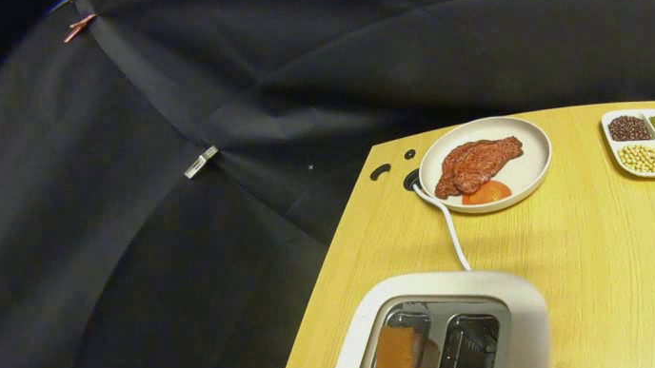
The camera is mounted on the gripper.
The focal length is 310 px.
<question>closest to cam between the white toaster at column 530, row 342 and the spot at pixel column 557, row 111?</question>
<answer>white toaster at column 530, row 342</answer>
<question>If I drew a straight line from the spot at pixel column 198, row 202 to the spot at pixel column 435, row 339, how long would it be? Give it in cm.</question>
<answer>78.9</answer>
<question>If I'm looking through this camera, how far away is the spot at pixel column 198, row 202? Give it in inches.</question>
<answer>31.7</answer>
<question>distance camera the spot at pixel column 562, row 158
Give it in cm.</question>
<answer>34.7</answer>
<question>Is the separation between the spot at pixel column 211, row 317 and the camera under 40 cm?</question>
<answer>no</answer>
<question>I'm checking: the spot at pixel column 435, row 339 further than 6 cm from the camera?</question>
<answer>yes</answer>
